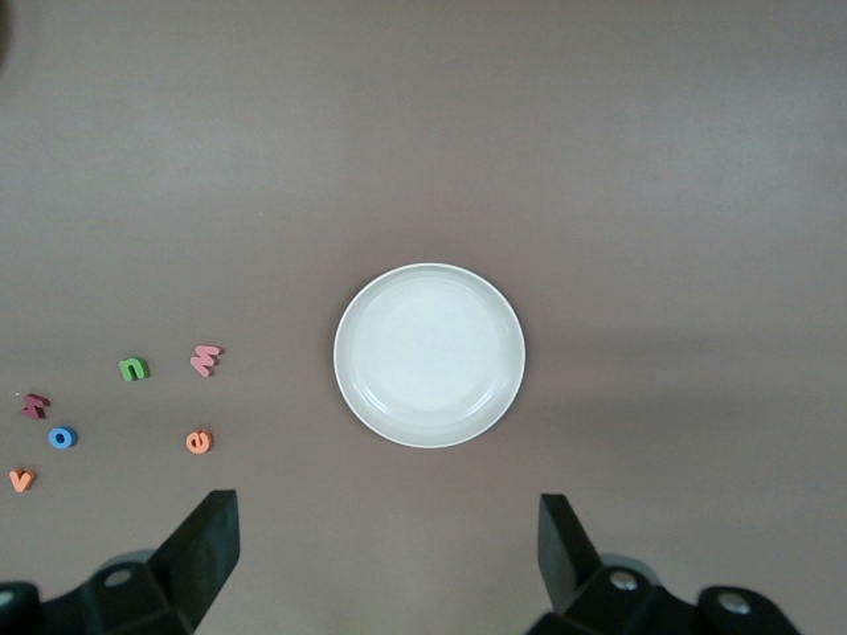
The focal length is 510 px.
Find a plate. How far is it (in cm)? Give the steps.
Location: (430, 351)
Opposite edges: (334, 355), (524, 355)
Apparent span = 524 - 334 = 190 px
Physical span ~ 19.9 cm
Distance = focal length * physical span / apparent span = 510 * 19.9 / 190 = 53.4 cm
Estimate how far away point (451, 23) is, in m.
0.497
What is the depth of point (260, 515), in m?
0.593
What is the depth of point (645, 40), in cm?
50.0
